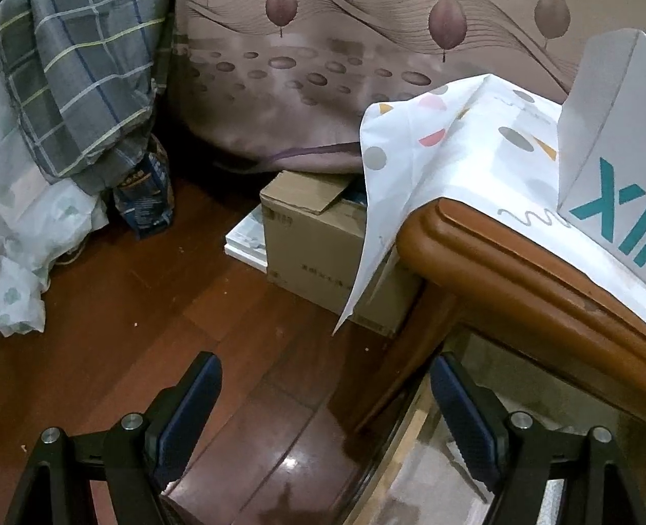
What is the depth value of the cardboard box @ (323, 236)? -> 502 millimeters
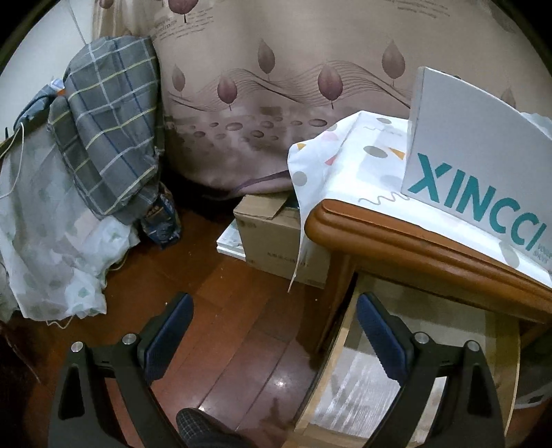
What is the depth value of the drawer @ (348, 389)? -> 227 millimeters
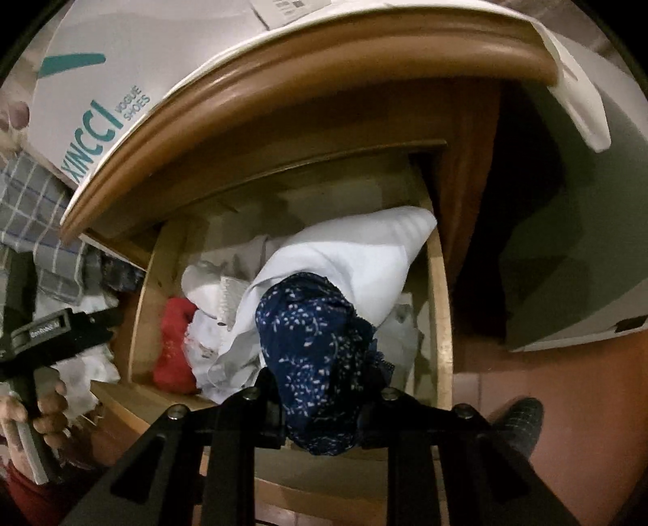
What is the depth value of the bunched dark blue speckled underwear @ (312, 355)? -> 77 millimeters
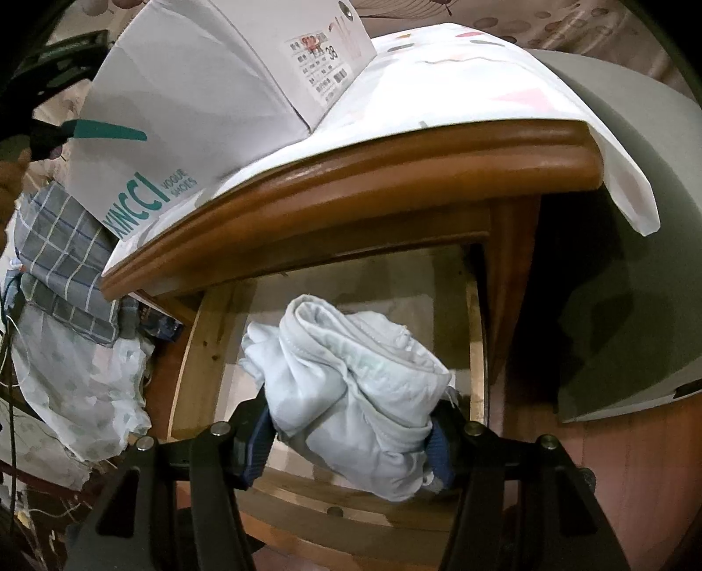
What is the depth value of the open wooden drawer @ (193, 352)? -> 335 millimeters
